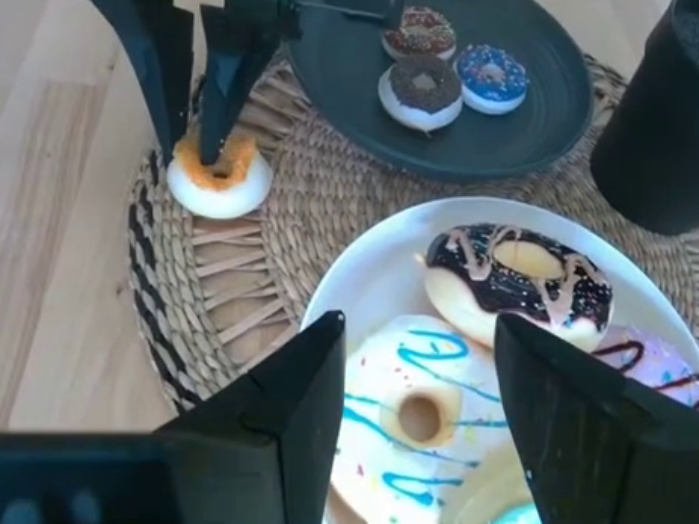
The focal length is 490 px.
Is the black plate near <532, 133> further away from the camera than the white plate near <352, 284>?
Yes

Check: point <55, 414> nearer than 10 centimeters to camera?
No

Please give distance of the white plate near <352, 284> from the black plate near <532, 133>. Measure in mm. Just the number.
158

